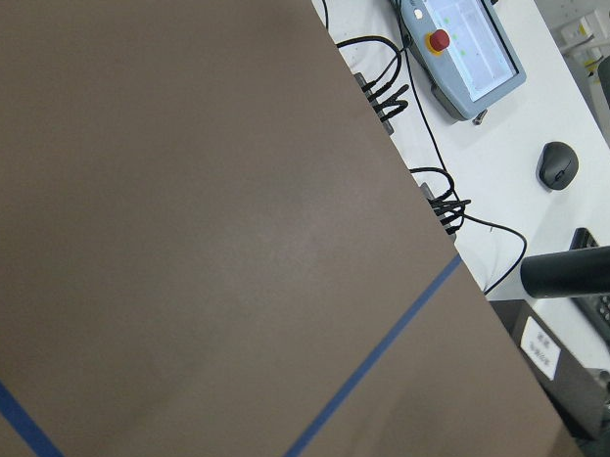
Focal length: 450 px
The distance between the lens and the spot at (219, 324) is 346mm.
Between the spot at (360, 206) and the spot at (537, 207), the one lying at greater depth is the spot at (537, 207).
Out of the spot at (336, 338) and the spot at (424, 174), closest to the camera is the spot at (336, 338).
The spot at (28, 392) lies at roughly 275mm from the camera.
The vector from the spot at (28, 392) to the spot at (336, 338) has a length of 232mm.
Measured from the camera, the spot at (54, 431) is 278mm away.
